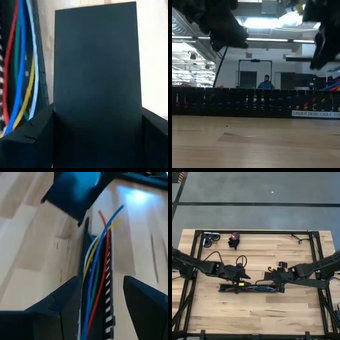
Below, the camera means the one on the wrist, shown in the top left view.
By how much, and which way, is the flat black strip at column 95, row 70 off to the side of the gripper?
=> That's 3 mm left.
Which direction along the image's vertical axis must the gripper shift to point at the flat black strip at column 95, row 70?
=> Up, in the image.
